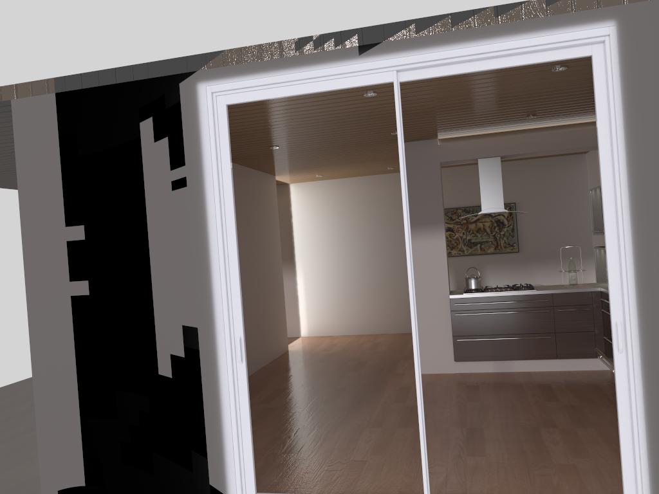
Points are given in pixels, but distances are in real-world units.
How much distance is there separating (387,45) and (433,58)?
0.27m

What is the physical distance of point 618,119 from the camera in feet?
9.70

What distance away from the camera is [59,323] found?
3748mm

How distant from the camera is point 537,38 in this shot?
3037mm

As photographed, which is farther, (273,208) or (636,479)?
(273,208)

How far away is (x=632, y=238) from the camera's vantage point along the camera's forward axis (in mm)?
2948

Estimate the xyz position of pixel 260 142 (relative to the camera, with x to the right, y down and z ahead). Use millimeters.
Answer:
(-723, -1093, 5963)

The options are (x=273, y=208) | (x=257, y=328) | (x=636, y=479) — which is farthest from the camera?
(x=273, y=208)

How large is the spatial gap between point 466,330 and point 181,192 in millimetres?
4023

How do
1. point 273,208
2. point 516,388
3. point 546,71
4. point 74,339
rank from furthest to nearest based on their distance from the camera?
point 273,208, point 516,388, point 546,71, point 74,339

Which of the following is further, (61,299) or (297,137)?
(297,137)

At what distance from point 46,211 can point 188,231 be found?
40.5 inches

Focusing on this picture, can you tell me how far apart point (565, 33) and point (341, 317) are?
7318mm

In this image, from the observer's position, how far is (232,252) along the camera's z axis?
11.5ft

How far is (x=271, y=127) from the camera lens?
5250 millimetres

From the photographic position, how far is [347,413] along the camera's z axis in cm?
532

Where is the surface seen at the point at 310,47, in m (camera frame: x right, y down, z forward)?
(-0.11, -1.16, 3.32)

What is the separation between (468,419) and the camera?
192 inches

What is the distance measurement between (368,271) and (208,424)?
6.41 meters

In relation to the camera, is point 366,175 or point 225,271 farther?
point 366,175

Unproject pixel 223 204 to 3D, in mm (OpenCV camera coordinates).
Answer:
(-647, -258, 3488)

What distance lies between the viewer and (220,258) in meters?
3.48

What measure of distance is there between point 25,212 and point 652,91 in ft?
12.5
